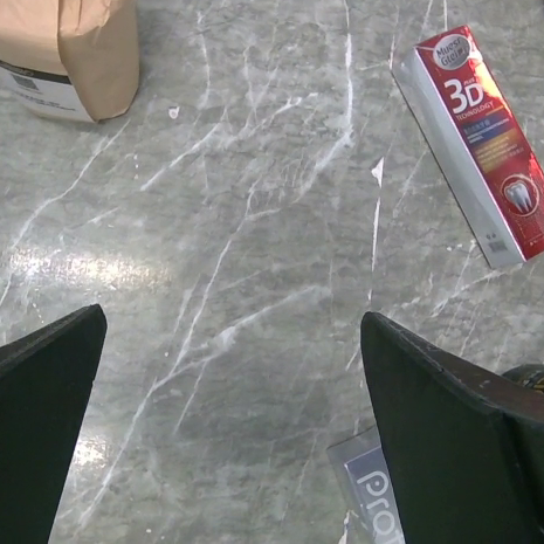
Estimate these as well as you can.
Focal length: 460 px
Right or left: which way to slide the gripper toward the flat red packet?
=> right
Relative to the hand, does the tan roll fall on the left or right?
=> left
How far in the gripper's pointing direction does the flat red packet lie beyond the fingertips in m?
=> 0.229
